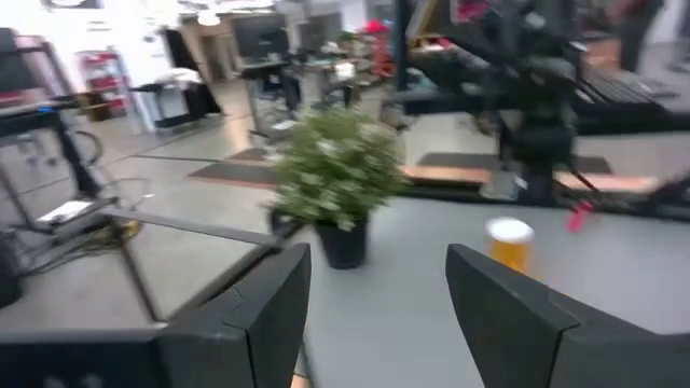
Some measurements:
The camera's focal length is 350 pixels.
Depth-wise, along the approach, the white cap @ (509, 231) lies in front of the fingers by 272 mm.
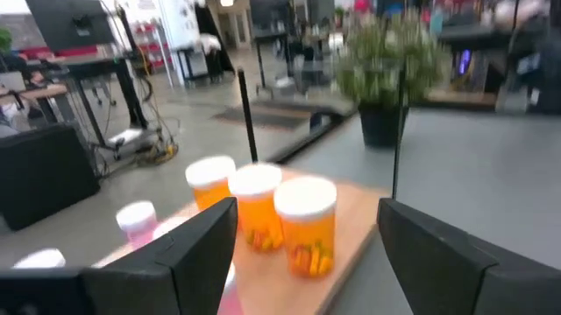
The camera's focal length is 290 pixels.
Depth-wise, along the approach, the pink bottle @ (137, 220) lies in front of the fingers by 83 mm.
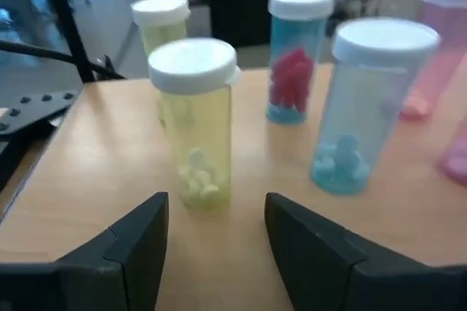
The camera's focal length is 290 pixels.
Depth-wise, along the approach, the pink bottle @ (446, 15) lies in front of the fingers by 34 mm.
